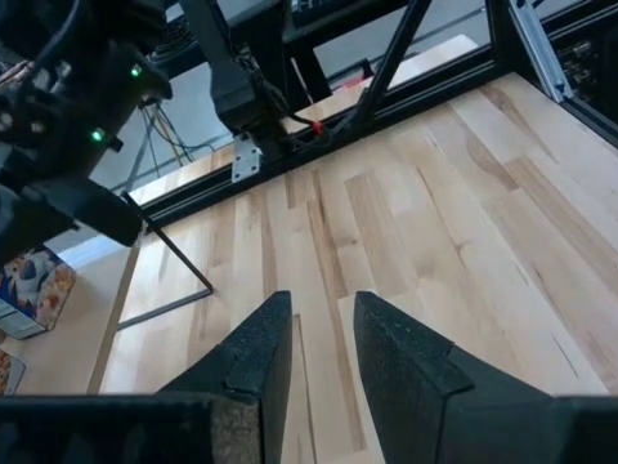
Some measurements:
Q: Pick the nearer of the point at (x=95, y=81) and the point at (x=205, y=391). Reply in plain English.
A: The point at (x=205, y=391) is in front.
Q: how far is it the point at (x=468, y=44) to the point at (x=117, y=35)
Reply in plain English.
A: Straight line: 57.6 cm.
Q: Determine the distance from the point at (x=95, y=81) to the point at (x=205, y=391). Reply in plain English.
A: Estimated: 31.5 cm.
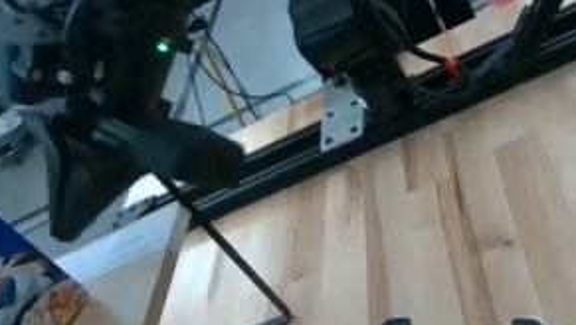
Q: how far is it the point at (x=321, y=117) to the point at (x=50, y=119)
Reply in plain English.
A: Straight line: 41.1 cm.
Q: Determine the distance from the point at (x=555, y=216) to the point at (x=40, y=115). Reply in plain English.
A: Estimated: 35.7 cm.
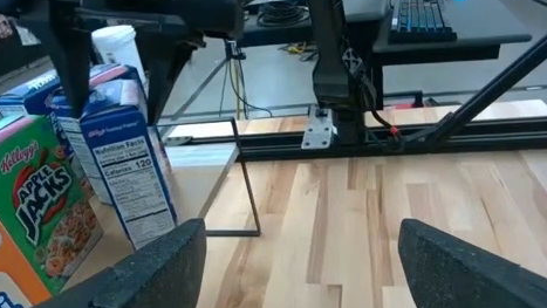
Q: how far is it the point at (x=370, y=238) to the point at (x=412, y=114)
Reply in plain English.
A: Straight line: 35.7 cm.
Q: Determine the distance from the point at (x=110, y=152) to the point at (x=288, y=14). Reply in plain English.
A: Estimated: 89.9 cm.
